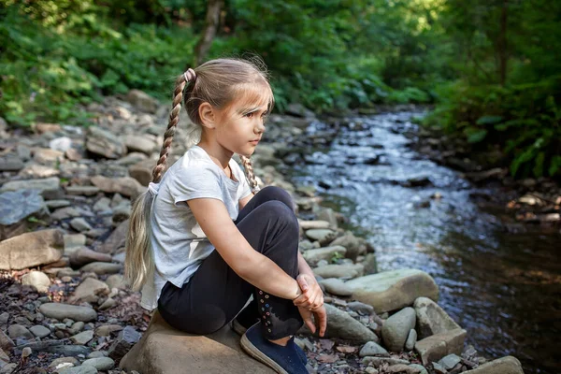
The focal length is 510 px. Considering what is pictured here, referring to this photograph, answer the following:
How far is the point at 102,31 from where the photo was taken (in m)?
10.4

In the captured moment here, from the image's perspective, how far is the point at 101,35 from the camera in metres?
10.5

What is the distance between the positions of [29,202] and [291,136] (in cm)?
648

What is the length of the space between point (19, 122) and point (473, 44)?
841cm

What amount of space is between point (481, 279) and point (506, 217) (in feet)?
6.25

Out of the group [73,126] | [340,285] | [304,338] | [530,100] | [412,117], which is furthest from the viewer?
[412,117]

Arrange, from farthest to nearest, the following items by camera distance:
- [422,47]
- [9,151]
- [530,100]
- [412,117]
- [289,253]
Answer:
[422,47]
[412,117]
[530,100]
[9,151]
[289,253]

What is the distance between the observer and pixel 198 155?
1.99m

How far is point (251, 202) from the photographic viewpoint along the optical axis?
88.4 inches

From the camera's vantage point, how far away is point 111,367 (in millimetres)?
2121

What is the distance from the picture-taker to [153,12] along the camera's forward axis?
46.2 ft

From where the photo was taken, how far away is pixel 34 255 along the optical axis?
2902 millimetres

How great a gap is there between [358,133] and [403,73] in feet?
27.5

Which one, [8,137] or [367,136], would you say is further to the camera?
[367,136]

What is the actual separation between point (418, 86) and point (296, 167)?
36.2ft

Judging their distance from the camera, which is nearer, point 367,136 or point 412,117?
point 367,136

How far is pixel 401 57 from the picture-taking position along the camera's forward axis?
18.2m

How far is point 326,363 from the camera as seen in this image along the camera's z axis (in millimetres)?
2482

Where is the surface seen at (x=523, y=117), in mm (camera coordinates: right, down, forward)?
(3728, -1070, 7820)

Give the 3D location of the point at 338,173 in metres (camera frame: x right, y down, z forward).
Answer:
(0.86, -0.20, 7.63)

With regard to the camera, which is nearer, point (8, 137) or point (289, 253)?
point (289, 253)

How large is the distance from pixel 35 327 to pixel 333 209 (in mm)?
3997

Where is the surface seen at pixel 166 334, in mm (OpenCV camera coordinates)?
(-459, 595, 2057)
